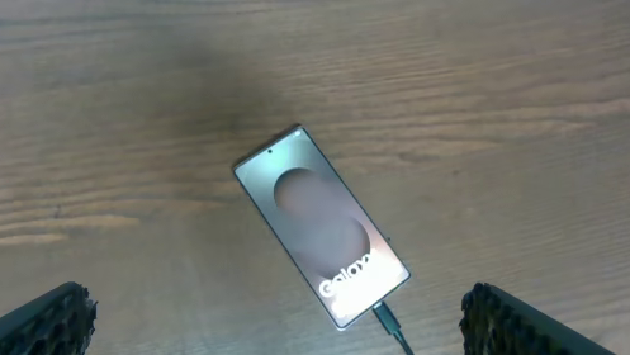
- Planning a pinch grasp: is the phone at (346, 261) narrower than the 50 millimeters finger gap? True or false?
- false
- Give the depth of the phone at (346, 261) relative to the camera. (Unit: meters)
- It's 0.344 meters away.
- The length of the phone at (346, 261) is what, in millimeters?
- I'd put the phone at (346, 261) at 163 millimeters.
